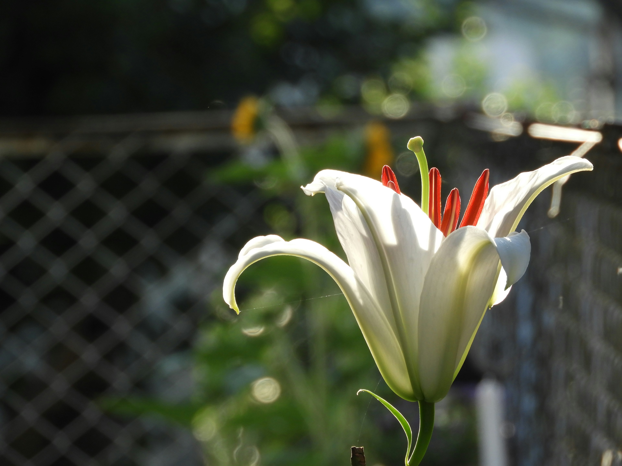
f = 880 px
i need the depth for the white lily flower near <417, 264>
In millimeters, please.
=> 355
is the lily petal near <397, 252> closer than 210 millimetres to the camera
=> No
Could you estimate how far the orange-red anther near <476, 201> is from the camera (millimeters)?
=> 387
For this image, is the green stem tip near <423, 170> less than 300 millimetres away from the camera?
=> No
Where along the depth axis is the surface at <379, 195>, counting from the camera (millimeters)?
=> 352
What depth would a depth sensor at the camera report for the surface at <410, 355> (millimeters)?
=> 357
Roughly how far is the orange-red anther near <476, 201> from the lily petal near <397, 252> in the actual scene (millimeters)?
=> 55
